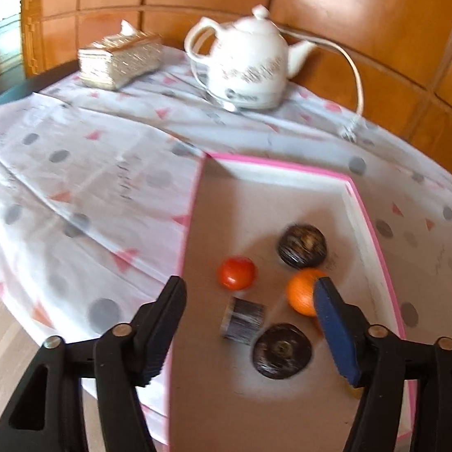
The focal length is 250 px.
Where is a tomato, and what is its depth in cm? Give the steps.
Location: (237, 273)
Opposite edges: (218, 274), (256, 274)
Span in the image = 256 - 218 = 38 px
Real span ~ 3.0 cm
Depth = focal length * real span / span in the image = 250 * 3.0 / 38 = 19.7 cm
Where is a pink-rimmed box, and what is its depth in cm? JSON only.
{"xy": [369, 234], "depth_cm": 24.7}
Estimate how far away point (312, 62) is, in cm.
45.6
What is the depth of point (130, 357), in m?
0.063
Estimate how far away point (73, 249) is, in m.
0.193
